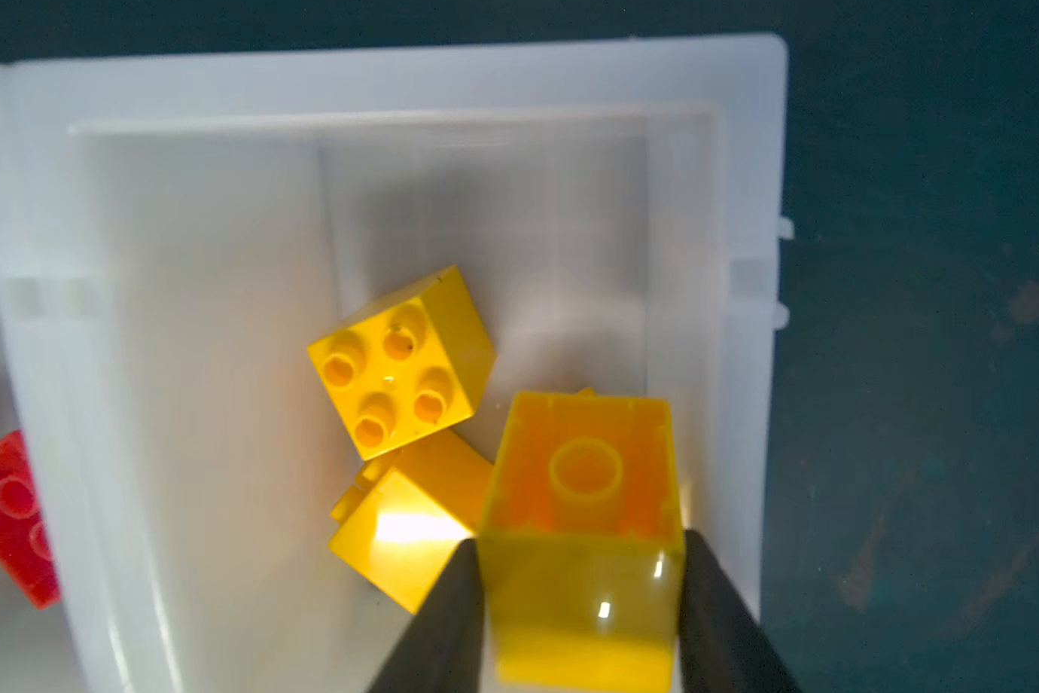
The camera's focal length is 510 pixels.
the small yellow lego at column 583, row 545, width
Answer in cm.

3.3 cm, roughly.

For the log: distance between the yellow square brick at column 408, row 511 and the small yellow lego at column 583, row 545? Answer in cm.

~7.4 cm

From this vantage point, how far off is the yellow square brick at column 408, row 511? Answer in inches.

It's 5.3 in away.

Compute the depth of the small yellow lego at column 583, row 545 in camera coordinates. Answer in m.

It's 0.080 m away.

